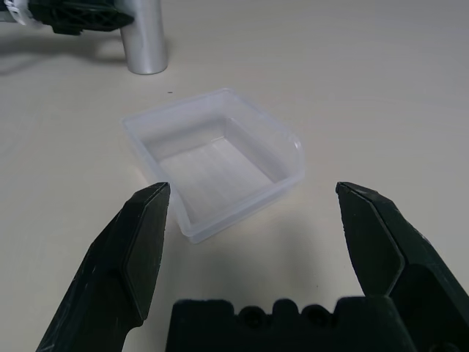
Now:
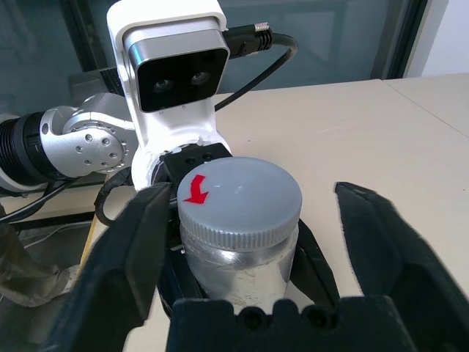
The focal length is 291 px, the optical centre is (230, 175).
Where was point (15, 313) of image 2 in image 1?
out of view
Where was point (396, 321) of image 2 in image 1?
on the gripper
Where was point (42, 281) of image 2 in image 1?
out of view
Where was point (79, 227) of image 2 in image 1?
out of view
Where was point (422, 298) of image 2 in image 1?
on the gripper
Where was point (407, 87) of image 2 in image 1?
out of view
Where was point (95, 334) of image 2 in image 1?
on the gripper
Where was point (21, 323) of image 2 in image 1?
out of view
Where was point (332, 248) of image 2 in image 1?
[234, 77]
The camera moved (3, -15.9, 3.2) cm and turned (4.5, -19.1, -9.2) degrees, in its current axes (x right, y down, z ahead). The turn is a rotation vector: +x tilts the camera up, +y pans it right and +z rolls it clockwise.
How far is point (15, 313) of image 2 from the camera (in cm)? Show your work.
Same point in image 1: out of view, so can't triangulate
Estimated depth ≈ 77.0 cm
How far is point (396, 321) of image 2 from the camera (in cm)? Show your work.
Same point in image 1: it moves with the camera, so can't triangulate
Estimated depth ≈ 6.1 cm
